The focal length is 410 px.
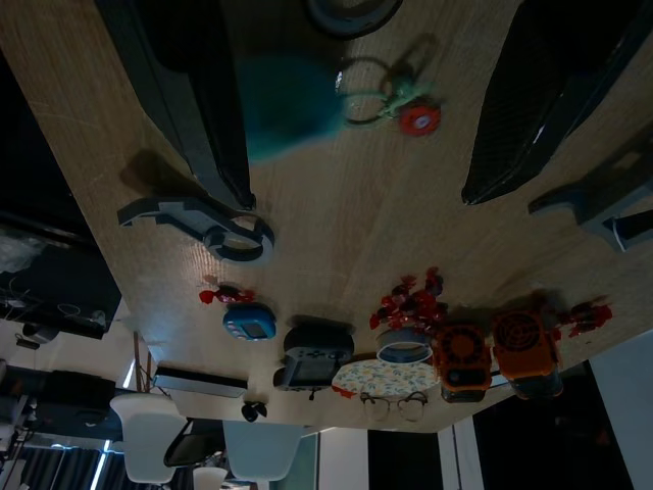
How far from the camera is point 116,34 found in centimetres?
6.1

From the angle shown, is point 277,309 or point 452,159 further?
point 277,309

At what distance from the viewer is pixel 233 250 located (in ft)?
1.25

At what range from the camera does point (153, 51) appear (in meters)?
0.06

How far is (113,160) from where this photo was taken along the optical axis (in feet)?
0.95

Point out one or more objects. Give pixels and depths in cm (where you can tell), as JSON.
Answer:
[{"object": "keys", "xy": [297, 102]}, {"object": "carabiner", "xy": [199, 226], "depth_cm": 34.0}]

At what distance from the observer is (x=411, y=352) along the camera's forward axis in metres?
0.56

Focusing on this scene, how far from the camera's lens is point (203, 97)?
0.226 feet

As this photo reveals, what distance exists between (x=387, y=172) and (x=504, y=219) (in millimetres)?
118

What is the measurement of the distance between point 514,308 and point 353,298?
188 millimetres

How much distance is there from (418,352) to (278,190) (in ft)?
1.14

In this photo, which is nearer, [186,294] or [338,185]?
[338,185]

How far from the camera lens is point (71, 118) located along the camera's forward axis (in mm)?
261

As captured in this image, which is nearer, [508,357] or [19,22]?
[19,22]

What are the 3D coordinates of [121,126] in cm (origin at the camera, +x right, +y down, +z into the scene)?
(-13.5, -8.3, 26.6)

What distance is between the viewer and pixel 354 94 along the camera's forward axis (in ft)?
0.81

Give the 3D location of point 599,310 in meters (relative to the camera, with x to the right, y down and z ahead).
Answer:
(0.309, 0.067, 0.458)

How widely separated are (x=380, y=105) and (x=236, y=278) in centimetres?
24.6
